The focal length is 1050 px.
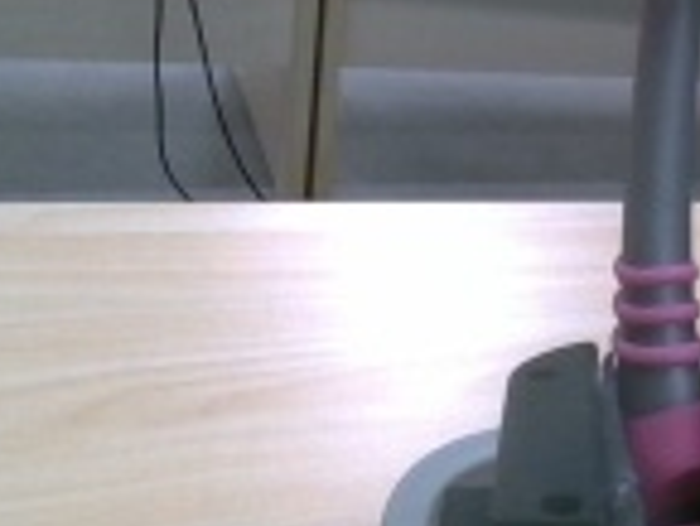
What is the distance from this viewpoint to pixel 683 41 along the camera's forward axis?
3.60 inches

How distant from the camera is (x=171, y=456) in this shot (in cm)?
29.4

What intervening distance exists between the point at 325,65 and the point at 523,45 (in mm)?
285

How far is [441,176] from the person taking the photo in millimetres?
1689

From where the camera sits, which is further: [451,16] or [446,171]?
[446,171]

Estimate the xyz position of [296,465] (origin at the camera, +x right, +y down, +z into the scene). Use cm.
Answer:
(-1.4, 5.6, 29.4)

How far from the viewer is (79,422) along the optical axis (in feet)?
0.996

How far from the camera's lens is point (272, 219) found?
0.399 meters

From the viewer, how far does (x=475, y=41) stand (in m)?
1.501

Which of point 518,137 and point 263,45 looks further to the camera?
point 518,137

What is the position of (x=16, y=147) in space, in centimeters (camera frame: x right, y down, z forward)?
(-46.4, -16.1, 165.4)

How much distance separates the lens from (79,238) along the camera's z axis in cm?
37.8

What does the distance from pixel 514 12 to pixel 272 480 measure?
129.5 centimetres

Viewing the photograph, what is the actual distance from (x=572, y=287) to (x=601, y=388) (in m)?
0.290

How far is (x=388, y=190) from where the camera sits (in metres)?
1.644

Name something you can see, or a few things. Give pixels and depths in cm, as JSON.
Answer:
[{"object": "toothbrush", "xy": [658, 306], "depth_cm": 9.2}]

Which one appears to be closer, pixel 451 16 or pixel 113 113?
pixel 451 16

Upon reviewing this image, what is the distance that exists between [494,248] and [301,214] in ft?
0.238
